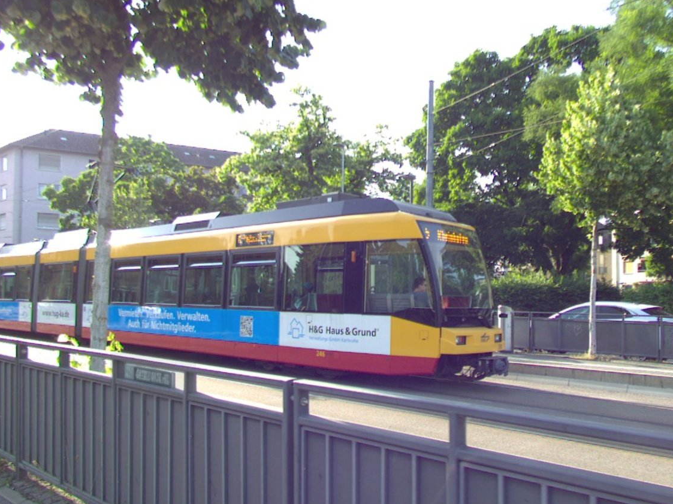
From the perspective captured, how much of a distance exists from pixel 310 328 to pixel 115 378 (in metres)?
3.83

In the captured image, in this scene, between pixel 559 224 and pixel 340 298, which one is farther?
pixel 559 224

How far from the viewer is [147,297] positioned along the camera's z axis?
15140mm

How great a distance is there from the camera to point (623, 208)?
1209 cm

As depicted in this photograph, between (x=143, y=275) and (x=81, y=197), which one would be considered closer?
(x=143, y=275)

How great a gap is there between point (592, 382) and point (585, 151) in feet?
14.7

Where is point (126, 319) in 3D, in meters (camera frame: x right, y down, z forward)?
(-5.50, 1.74, 15.84)

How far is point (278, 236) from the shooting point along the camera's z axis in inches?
471

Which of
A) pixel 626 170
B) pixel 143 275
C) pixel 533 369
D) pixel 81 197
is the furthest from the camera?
pixel 81 197

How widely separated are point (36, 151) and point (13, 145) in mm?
2193

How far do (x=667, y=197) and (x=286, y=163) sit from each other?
863 inches

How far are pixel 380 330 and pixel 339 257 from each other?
4.26 metres

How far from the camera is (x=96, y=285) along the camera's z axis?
4.68 metres

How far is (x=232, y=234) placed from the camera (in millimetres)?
12942

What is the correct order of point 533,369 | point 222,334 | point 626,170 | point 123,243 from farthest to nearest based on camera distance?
point 123,243, point 222,334, point 626,170, point 533,369

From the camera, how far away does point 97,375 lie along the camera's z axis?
11980 mm

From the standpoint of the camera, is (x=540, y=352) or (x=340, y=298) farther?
(x=540, y=352)

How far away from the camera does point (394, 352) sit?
9804 mm

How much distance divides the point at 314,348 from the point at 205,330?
3.48 m

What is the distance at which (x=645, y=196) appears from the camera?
11.9 m

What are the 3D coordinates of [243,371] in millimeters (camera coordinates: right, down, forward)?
(-1954, 2446, 12538)

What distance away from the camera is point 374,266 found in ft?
33.3

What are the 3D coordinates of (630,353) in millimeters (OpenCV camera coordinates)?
(6227, 2100, 12380)
